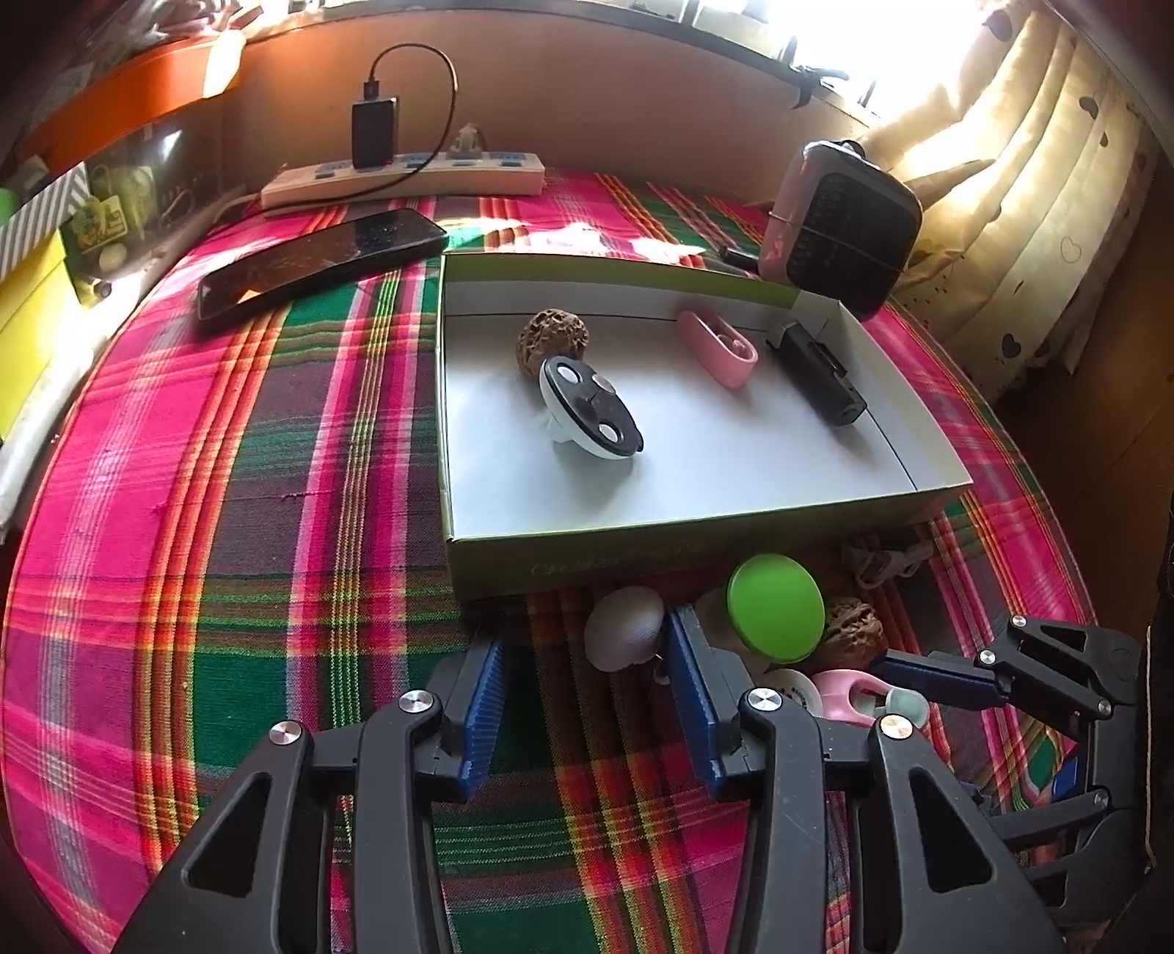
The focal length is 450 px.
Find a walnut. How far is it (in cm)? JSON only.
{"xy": [552, 332], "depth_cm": 16.4}
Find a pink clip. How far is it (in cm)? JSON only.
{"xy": [711, 339], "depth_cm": 20.4}
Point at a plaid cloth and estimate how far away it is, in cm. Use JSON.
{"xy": [230, 564], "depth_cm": 11.6}
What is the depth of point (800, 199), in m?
0.235
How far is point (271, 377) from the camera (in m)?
0.162
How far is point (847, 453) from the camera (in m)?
0.206
